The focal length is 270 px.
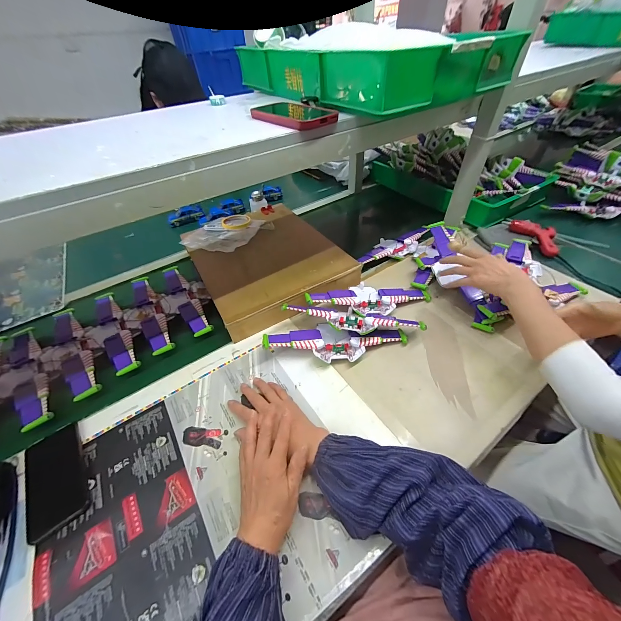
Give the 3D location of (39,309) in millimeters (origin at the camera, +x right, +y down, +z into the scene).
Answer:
(-710, -1, 698)

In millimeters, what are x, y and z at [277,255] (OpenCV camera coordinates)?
(-88, -146, 699)

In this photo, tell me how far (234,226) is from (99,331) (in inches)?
17.51

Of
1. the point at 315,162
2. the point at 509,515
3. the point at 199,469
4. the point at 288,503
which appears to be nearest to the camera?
the point at 509,515

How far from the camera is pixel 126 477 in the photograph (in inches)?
16.17

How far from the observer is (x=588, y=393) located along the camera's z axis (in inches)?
14.29

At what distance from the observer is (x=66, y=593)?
0.326 m

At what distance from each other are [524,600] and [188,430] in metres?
0.452

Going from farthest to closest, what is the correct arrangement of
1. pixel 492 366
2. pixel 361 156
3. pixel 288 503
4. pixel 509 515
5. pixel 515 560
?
pixel 361 156 → pixel 492 366 → pixel 288 503 → pixel 509 515 → pixel 515 560

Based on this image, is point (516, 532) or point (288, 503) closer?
point (516, 532)

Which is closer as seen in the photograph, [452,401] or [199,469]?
[199,469]

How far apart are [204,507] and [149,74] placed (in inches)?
49.20

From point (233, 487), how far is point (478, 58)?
0.796m

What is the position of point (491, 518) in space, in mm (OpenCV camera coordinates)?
(178, 205, 262)

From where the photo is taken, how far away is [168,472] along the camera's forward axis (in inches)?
16.27

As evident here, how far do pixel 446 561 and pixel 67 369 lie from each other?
695 millimetres

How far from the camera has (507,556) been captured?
237 millimetres

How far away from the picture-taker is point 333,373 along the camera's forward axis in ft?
1.704

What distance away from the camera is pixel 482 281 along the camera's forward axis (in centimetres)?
50.4

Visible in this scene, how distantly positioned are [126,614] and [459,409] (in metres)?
0.529

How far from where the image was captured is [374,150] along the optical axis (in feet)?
3.442

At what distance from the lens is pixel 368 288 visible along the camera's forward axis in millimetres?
663
